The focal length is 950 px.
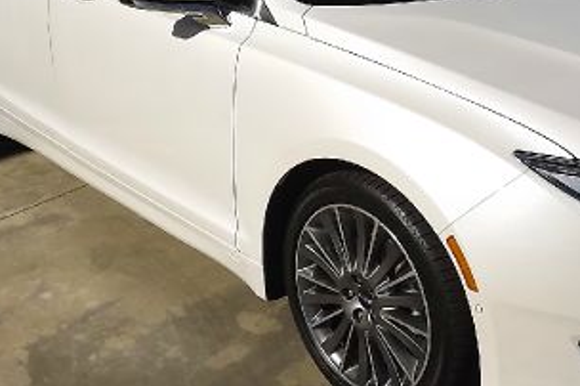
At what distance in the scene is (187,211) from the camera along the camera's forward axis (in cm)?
314

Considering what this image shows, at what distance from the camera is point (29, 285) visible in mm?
3565

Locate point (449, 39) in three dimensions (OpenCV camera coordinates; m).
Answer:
(0.44, -0.42, 2.57)

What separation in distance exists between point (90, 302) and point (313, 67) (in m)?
1.33

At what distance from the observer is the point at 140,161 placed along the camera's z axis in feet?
10.9

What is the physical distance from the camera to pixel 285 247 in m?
2.80

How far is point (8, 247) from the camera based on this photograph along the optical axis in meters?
3.88

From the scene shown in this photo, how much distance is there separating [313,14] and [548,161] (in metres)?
0.89

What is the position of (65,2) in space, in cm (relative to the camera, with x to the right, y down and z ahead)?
(-81, -70, 358)

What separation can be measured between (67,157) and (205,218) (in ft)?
3.16

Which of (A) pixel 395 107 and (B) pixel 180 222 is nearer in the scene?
(A) pixel 395 107

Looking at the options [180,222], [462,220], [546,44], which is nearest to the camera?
[462,220]

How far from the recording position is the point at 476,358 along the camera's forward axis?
236 cm

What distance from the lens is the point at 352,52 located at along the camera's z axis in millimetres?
2542

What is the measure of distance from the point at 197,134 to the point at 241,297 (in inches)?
27.6

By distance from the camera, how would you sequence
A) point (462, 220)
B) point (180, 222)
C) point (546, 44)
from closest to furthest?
1. point (462, 220)
2. point (546, 44)
3. point (180, 222)

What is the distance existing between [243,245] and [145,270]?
32.0 inches

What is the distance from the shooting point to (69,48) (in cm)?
358

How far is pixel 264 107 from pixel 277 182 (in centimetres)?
21

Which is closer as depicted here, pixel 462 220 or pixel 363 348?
pixel 462 220

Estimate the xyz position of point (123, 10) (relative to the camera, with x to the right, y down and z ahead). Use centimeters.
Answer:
(-56, -62, 327)

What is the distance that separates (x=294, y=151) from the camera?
2.62m

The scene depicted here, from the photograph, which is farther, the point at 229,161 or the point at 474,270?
the point at 229,161
